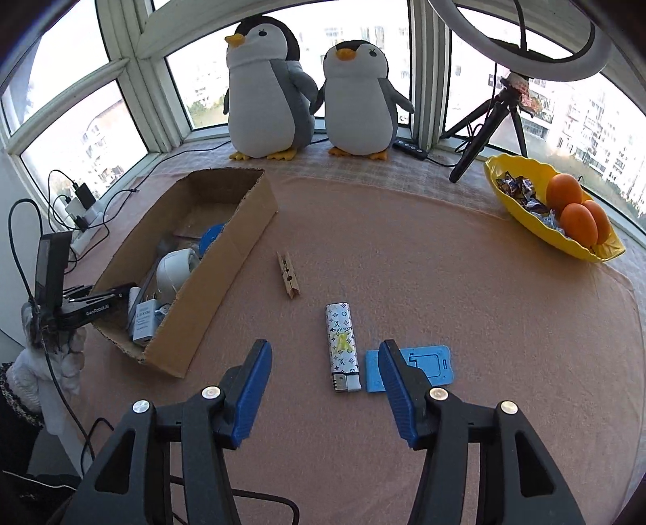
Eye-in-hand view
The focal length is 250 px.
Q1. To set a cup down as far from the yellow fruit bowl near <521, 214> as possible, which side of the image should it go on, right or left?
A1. left

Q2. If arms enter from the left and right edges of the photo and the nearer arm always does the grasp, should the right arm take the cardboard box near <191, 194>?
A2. no

